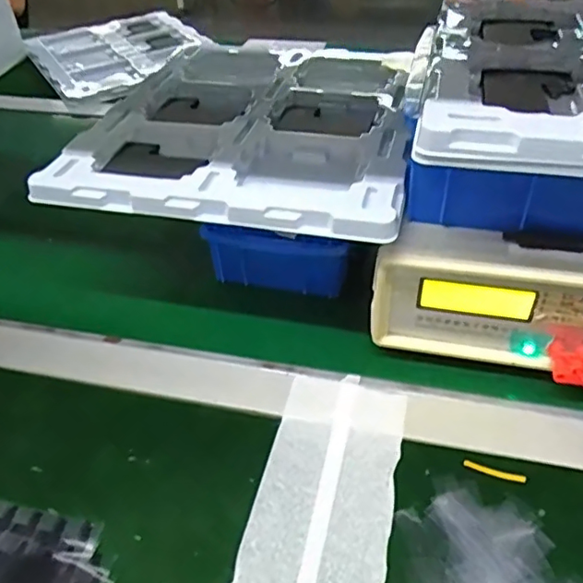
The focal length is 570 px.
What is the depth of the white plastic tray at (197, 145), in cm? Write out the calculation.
Endpoints: (27, 180), (405, 195)
Real size ≈ 34.5 cm
Apparent size = √((405 - 27)² + (195 - 180)²) = 378 px
Distance from the camera = focal length × real size / apparent size = 570 × 34.5 / 378 = 52.0 cm
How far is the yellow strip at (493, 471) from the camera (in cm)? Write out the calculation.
Endpoints: (462, 463), (526, 481)
Real size ≈ 4.5 cm
Apparent size = √((526 - 462)² + (481 - 463)²) = 66 px
Distance from the camera = focal length × real size / apparent size = 570 × 4.5 / 66 = 38.9 cm
